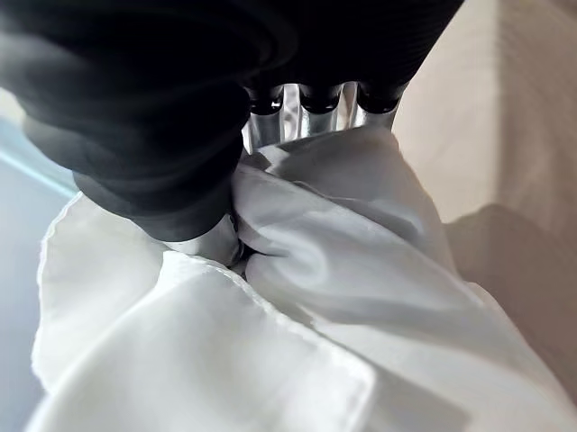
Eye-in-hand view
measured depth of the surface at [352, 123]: 11.3 cm.
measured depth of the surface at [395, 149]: 9.6 cm.
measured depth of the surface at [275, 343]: 8.2 cm.
